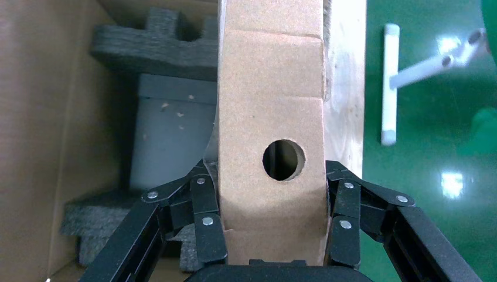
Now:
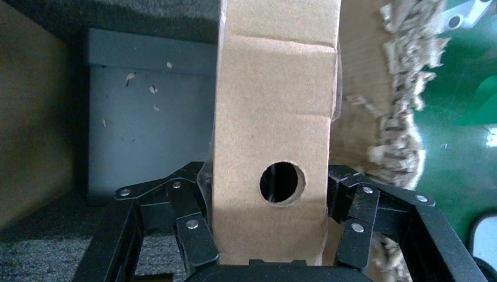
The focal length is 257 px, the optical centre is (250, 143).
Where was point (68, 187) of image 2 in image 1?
[116, 182]
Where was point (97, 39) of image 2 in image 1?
[146, 80]
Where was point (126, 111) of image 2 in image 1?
[160, 129]
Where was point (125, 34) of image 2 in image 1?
[163, 77]
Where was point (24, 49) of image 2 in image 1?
[101, 86]
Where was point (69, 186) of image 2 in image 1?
[116, 182]
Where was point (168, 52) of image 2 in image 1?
[192, 88]
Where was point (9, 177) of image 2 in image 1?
[84, 166]
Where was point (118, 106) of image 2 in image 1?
[155, 125]
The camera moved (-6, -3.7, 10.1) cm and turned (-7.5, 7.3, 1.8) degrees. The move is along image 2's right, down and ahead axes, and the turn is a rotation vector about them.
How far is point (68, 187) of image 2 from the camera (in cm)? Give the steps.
Same point in image 1: (116, 182)
Lens distortion: small
Without the rotation = (116, 182) rotated by (7.5, -7.3, -1.8) degrees = (74, 155)
Parallax in y = 155 - 187 = -32 px
Pixels from centre = 155 - 143 = 12 px
Depth = (focal length × move down - pixels from centre × move ahead) / parallax = (257 × (-3.7) - 12 × 10.1) / (-32) = (-950.9 - 121.2) / (-32) = -1072.1 / (-32) = 33.5 cm
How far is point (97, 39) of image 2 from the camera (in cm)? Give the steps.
Same point in image 1: (146, 80)
Lens distortion: small
Without the rotation = (146, 80) rotated by (7.5, -7.3, -1.8) degrees = (97, 42)
Parallax in y = 42 - 39 = 3 px, too small to triangulate
Depth ≈ 29.7 cm
